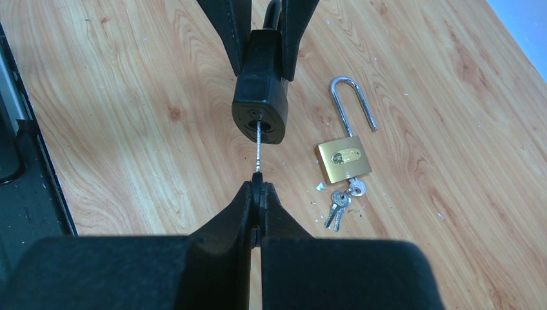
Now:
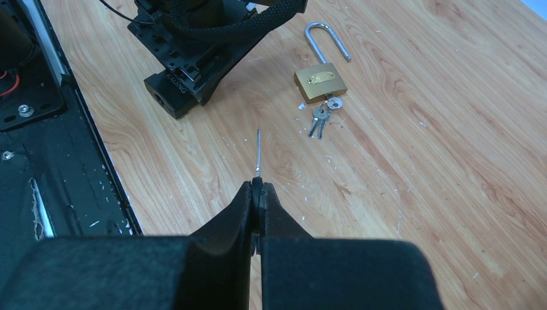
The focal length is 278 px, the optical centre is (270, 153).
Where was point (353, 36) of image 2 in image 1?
[380, 98]
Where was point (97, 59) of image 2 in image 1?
[71, 96]
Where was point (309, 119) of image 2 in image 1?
[328, 204]
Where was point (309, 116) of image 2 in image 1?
[327, 200]
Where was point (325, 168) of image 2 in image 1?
hidden
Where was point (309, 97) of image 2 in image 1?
[332, 180]
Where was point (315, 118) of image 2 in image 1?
[334, 204]
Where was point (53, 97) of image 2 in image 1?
[3, 155]
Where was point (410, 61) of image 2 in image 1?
[434, 135]
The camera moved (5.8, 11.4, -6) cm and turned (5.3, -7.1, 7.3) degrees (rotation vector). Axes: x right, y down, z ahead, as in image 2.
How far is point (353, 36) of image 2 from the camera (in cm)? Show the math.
In image 1: (380, 98)
Lens distortion: small
With the camera's turn undone = (380, 98) rotated by (-5.3, 7.1, -7.3) degrees = (413, 106)
Parallax in y = 106 - 36 = 70 px
Pixels from centre = 106 - 153 = -47 px
Depth = (focal length * move down - pixels from centre * move ahead) / parallax = (278 * 11.4 - (-47) * (-6)) / 70 = (3169.2 - 282) / 70 = 2887.2 / 70 = 41.2 cm
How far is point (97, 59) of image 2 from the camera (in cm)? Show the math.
In image 1: (71, 96)
Lens distortion: small
With the camera's turn undone = (71, 96) rotated by (-5.3, 7.1, -7.3) degrees = (117, 147)
Parallax in y = 147 - 59 = 88 px
Pixels from centre = 147 - 153 = -6 px
Depth = (focal length * move down - pixels from centre * move ahead) / parallax = (278 * 11.4 - (-6) * (-6)) / 88 = (3169.2 - 36) / 88 = 3133.2 / 88 = 35.6 cm
